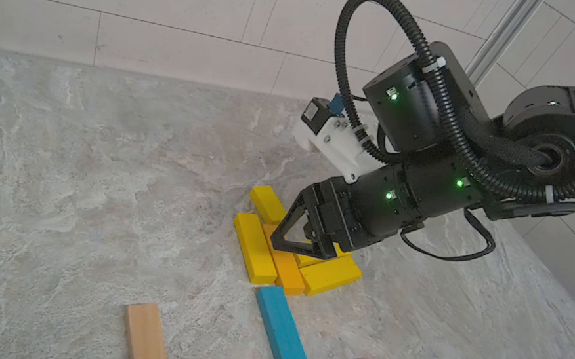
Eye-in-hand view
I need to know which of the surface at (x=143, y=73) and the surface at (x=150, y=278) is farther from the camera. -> surface at (x=143, y=73)
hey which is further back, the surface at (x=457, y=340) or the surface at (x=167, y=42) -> surface at (x=167, y=42)
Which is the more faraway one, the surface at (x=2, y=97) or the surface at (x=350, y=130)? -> surface at (x=2, y=97)
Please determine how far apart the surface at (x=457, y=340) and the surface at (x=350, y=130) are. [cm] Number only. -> 30.9
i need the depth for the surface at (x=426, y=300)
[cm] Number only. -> 59.3
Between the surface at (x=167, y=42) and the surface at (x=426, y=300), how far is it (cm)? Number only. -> 52.6
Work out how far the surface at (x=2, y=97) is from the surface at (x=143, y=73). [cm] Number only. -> 20.7
